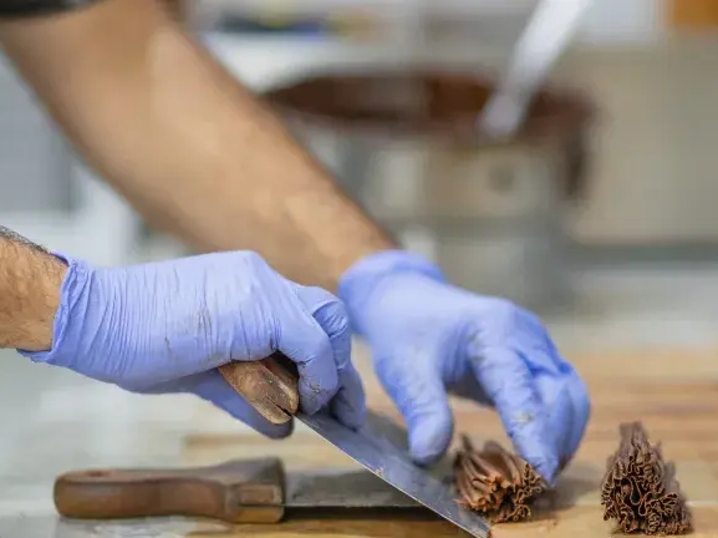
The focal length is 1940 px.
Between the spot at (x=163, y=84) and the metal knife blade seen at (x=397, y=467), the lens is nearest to the metal knife blade seen at (x=397, y=467).
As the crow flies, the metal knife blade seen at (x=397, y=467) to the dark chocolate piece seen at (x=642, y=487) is 14.0 cm.
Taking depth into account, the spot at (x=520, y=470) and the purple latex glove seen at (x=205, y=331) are 20.0 cm apart.
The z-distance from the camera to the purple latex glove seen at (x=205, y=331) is 108.0 cm.
